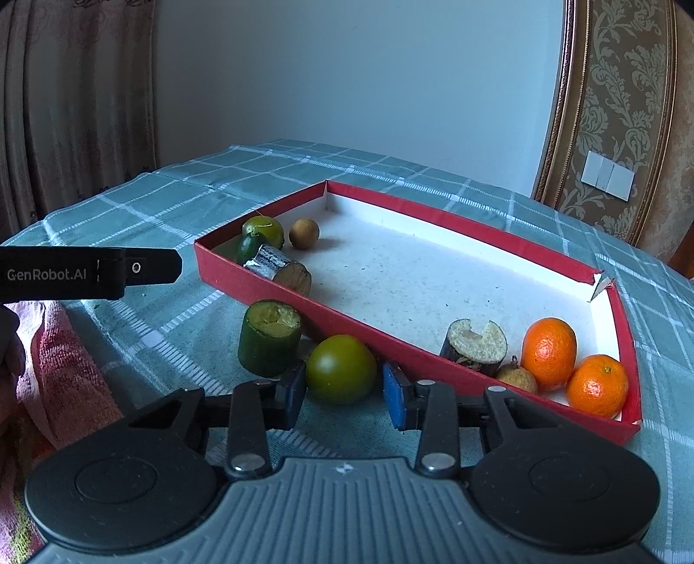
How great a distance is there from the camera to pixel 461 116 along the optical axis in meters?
0.69

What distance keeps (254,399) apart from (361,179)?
44.7 cm

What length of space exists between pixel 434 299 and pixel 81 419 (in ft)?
0.78

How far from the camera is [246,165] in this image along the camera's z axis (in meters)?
0.50

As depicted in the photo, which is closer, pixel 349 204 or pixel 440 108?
pixel 349 204

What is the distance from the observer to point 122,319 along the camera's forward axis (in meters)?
0.18

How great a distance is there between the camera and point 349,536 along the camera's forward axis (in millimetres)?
39

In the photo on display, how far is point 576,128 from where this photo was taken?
0.56m

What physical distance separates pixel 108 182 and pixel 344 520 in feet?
3.79

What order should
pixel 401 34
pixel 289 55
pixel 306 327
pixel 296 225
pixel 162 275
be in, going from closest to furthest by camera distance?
pixel 162 275 → pixel 306 327 → pixel 296 225 → pixel 401 34 → pixel 289 55

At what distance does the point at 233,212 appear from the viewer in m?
0.34

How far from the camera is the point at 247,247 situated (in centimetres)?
21.3

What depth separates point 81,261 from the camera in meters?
0.08

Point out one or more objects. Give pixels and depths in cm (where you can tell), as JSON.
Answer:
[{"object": "longan", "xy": [304, 233], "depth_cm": 26.5}, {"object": "pink towel", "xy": [65, 369]}, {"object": "round green fruit", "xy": [342, 369], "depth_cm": 14.4}, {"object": "red box", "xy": [260, 295]}]

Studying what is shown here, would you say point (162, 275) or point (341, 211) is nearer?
point (162, 275)

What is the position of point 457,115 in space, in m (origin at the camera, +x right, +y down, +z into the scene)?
(0.288, -0.439, 0.698)

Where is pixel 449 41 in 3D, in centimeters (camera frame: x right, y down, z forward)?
(26.2, -61.2, 59.7)

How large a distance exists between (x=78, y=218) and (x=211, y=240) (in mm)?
271
